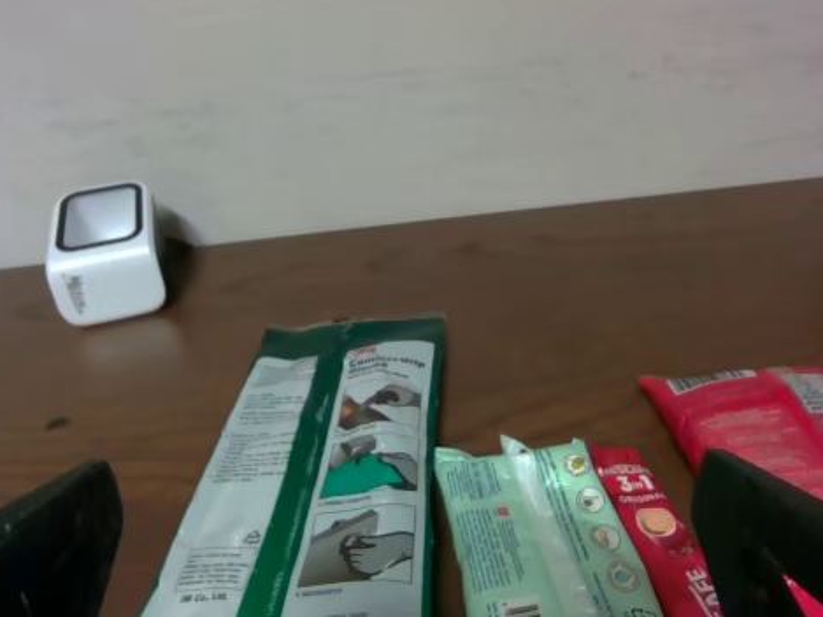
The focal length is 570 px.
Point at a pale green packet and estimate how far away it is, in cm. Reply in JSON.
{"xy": [551, 565], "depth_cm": 24.0}
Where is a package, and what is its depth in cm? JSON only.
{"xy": [306, 535], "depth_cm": 26.9}
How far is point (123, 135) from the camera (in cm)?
56.2
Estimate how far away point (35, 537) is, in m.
0.072
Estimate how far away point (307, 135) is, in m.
0.573
